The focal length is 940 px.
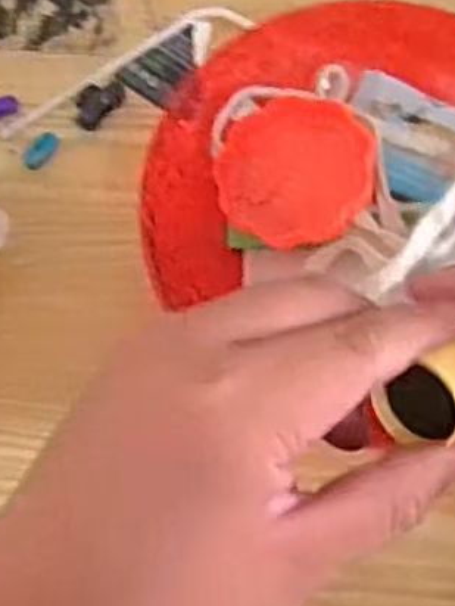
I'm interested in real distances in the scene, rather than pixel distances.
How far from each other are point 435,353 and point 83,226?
23.8 cm

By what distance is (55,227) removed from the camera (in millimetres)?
444

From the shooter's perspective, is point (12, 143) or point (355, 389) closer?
point (355, 389)

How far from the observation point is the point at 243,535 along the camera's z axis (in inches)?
8.47

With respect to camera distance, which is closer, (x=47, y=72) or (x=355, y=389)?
(x=355, y=389)

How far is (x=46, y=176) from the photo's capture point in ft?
1.50

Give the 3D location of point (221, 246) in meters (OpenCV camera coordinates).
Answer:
(-0.003, -0.026, 0.438)

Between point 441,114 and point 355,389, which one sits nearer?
point 355,389

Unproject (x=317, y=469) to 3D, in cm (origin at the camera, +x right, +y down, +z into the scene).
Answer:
(2.4, 4.5, 25.3)

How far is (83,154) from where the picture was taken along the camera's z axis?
18.23 inches

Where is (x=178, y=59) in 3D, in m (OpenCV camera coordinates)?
(-0.025, -0.124, 0.483)

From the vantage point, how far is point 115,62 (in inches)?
19.05

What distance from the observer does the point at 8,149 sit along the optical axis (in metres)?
0.46

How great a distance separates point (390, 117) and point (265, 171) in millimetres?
66

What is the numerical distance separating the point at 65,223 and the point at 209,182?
7.0cm

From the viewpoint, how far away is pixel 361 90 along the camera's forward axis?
454 millimetres

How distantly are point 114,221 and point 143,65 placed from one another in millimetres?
92

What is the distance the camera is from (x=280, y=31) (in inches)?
17.78

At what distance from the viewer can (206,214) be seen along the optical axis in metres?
0.44

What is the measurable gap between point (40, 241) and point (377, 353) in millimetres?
247

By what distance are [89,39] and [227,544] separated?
0.34m
